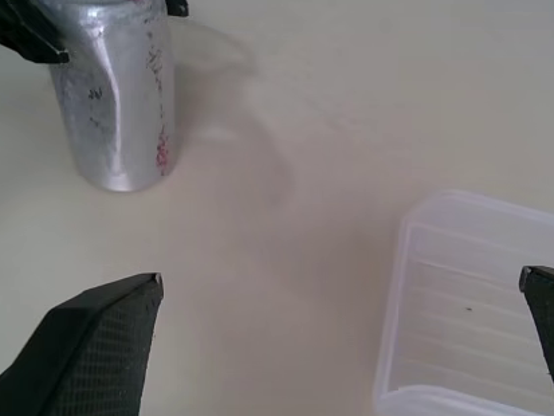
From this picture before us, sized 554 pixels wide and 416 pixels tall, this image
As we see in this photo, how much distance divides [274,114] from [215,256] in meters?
0.11

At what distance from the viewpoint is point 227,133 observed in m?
0.32

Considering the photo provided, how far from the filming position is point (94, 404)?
7.1 cm

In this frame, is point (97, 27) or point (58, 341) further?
point (97, 27)

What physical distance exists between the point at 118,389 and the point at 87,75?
0.18 metres

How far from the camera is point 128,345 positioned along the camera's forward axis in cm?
8.5

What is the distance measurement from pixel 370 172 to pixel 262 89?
0.305ft

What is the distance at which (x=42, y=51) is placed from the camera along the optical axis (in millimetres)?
217

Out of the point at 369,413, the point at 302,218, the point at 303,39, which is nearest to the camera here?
the point at 369,413

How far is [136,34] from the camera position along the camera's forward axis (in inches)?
8.66

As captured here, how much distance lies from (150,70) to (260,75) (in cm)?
13.2

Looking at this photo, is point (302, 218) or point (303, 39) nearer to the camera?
point (302, 218)

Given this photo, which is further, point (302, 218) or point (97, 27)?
point (302, 218)

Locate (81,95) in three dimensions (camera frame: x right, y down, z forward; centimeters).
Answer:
(-8.4, -4.8, 23.8)

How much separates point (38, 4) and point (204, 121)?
124 mm

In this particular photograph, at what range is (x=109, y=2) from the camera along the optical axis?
0.681 feet

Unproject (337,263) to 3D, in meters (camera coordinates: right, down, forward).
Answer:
(0.030, 0.027, 0.264)

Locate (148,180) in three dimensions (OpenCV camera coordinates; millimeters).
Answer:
(-66, -14, 282)

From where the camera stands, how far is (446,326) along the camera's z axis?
23.6cm

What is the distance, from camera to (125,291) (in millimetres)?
88

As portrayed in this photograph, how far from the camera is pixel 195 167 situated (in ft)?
0.98

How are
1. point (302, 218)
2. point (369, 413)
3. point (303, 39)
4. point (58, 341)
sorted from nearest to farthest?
point (58, 341), point (369, 413), point (302, 218), point (303, 39)
